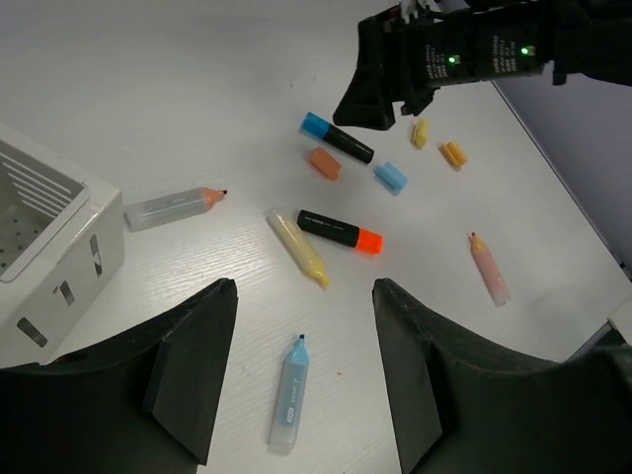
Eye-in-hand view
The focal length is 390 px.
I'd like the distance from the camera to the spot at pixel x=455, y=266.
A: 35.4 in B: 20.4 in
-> B
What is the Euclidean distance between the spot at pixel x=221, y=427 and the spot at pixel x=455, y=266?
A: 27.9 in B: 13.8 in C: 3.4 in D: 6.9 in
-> B
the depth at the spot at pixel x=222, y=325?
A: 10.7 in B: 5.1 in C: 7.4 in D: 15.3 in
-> B
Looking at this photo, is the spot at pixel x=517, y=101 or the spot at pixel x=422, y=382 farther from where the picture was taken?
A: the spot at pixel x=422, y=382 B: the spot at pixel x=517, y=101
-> B
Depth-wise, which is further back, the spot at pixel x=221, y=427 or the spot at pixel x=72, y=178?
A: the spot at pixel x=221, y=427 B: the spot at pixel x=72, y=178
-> A
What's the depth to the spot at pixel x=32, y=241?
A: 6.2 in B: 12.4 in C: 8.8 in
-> B
